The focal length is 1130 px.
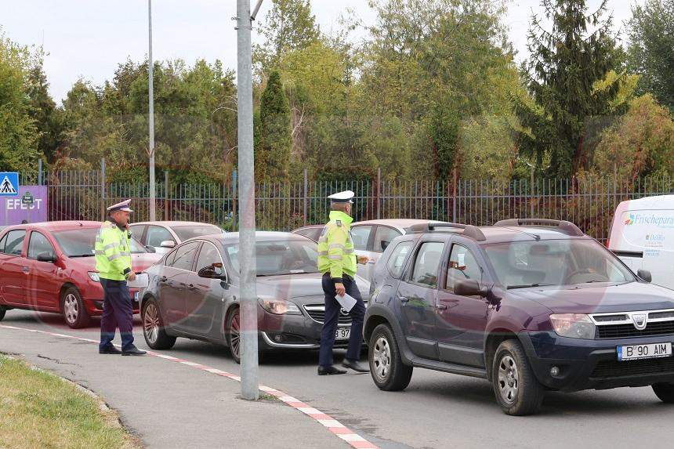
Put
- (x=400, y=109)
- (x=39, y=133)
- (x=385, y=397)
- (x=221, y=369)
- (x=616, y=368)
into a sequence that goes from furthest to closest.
1. (x=400, y=109)
2. (x=39, y=133)
3. (x=221, y=369)
4. (x=385, y=397)
5. (x=616, y=368)

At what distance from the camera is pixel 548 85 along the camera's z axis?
140ft

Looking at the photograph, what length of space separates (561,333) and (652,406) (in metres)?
1.46

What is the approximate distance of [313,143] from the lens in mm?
54938

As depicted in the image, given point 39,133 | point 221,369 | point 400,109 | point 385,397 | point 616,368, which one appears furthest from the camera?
point 400,109

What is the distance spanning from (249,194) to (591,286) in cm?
326

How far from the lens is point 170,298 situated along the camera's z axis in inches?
602

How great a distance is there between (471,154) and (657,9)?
79.2ft

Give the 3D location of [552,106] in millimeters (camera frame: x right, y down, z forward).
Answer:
(8056, -4386, 42094)

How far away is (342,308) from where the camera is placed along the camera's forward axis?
43.1 ft

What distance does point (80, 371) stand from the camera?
12898 millimetres

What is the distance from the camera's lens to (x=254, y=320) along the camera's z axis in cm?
1071

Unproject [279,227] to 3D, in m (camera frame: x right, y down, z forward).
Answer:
(-1.65, 0.09, 32.34)

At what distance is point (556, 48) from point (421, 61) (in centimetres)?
2674

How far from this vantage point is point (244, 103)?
10617 mm

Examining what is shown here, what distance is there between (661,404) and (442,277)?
91.9 inches

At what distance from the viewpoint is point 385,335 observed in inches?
456

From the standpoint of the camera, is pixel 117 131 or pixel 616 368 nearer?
pixel 616 368

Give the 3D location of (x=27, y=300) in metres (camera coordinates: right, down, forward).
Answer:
(-5.31, 1.30, 19.31)

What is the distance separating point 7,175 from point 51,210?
5.70m

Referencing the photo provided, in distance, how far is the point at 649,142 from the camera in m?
43.1

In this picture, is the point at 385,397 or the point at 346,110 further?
the point at 346,110

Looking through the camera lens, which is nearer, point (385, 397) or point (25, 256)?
point (385, 397)
